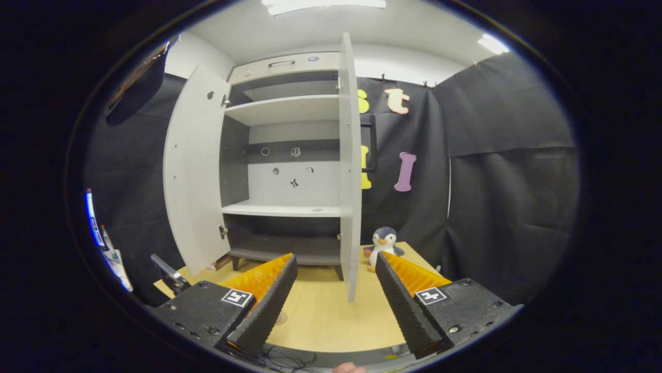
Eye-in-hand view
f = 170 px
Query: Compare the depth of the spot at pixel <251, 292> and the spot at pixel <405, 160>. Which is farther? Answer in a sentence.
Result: My answer is the spot at pixel <405, 160>.
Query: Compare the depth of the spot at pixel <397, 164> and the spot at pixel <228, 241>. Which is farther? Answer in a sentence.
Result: My answer is the spot at pixel <397, 164>.
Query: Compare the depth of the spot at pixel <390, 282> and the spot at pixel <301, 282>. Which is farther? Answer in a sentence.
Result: My answer is the spot at pixel <301, 282>.
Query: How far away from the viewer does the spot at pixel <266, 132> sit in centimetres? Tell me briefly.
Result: Estimated at 78.1 cm.
